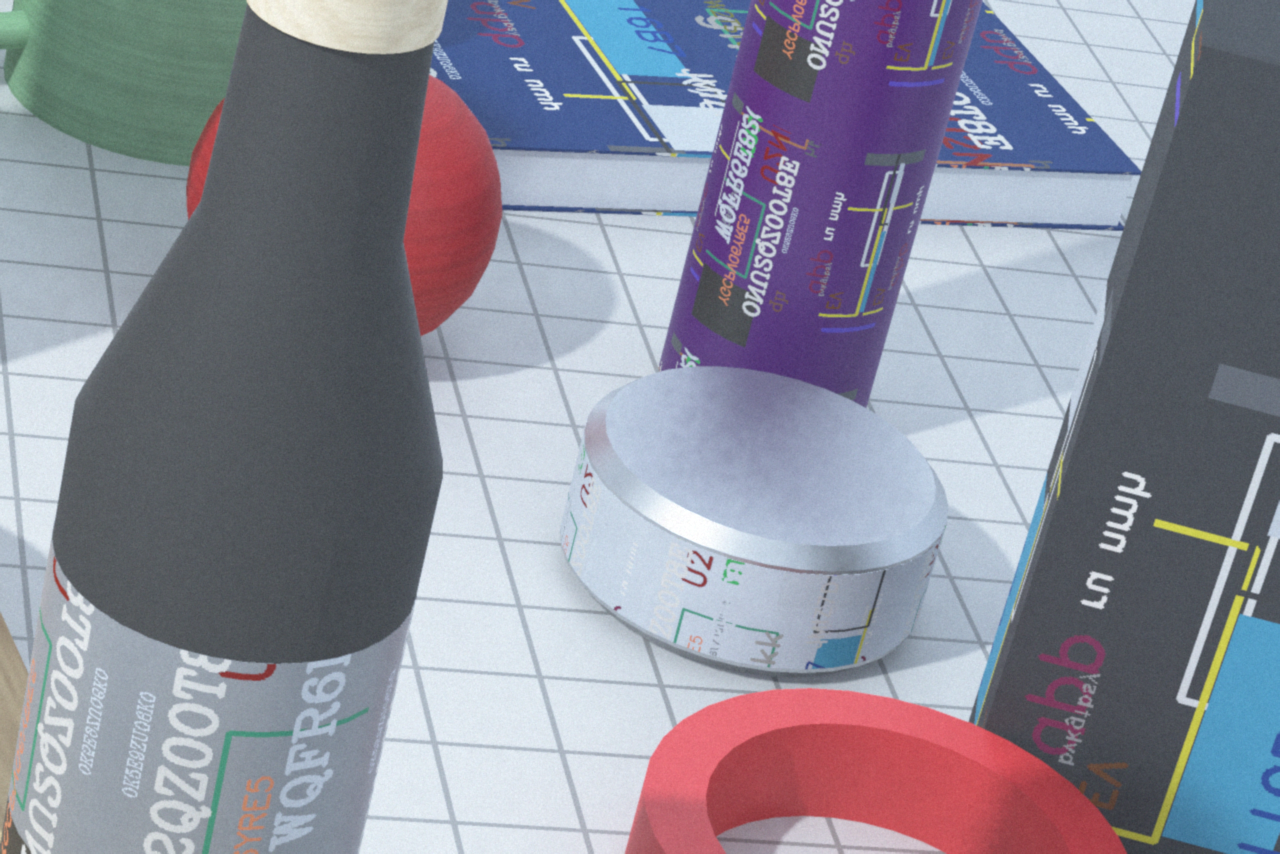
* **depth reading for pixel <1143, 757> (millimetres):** 789
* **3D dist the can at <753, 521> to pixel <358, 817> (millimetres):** 216
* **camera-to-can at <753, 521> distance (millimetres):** 823
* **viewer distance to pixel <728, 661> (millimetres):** 829
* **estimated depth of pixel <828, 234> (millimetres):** 893
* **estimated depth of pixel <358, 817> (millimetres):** 625
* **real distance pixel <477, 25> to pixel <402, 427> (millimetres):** 492
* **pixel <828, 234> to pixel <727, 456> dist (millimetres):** 75
